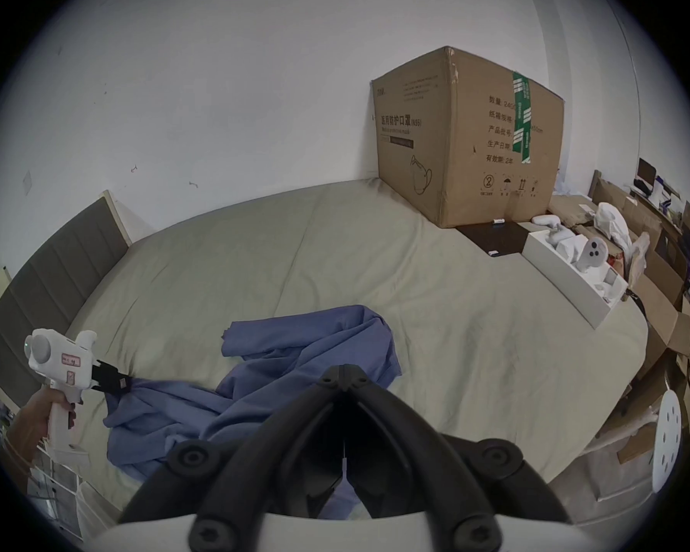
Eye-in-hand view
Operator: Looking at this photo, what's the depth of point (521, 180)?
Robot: roughly 19.5 in
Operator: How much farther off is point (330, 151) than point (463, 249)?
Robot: roughly 17.7 in
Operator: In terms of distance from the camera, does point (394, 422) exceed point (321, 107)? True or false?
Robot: false
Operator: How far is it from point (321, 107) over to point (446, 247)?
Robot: roughly 32.5 in
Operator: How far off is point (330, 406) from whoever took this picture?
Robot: roughly 3.0 in
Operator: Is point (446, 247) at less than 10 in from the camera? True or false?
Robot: false
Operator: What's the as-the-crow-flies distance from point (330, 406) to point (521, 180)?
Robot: roughly 30.7 in
